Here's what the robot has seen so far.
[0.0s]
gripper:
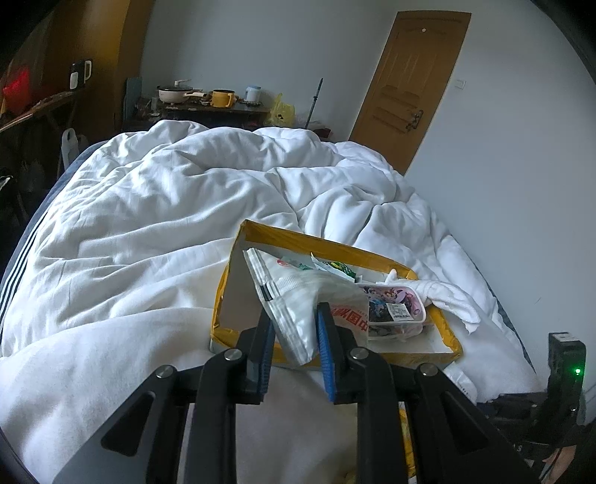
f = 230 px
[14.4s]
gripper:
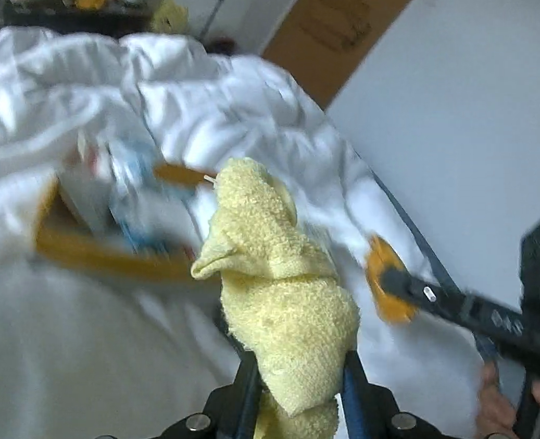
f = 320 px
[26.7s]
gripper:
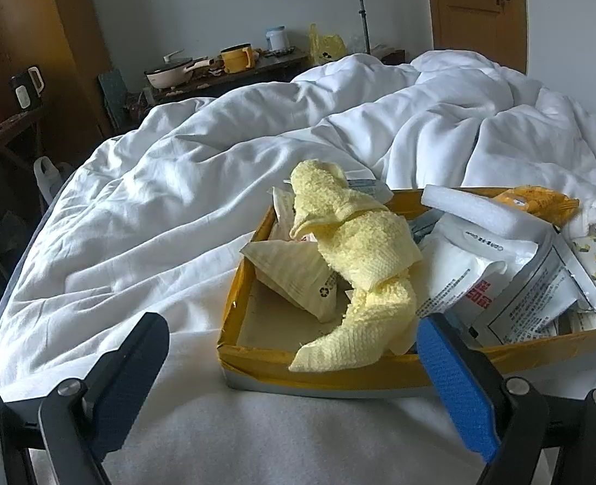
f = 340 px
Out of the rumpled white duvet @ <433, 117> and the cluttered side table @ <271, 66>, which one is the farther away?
cluttered side table
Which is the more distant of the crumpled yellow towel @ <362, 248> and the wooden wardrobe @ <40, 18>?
wooden wardrobe
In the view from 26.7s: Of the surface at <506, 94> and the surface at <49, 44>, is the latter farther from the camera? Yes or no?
yes
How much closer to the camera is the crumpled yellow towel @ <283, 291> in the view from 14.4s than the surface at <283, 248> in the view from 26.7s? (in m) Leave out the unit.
0.096
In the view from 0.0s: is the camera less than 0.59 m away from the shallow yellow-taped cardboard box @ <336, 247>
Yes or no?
yes
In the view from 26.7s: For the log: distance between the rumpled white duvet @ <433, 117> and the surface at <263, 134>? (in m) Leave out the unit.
0.269
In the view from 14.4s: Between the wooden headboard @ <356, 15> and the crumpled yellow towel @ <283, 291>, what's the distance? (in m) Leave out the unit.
2.172
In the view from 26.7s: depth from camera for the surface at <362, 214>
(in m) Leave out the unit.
0.188
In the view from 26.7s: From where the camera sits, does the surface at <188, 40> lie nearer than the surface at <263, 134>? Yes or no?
no
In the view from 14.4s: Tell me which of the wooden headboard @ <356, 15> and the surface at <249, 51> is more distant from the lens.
surface at <249, 51>
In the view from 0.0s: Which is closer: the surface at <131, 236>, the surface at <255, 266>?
surface at <255, 266>
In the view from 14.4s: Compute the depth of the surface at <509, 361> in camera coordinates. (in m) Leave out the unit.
0.165
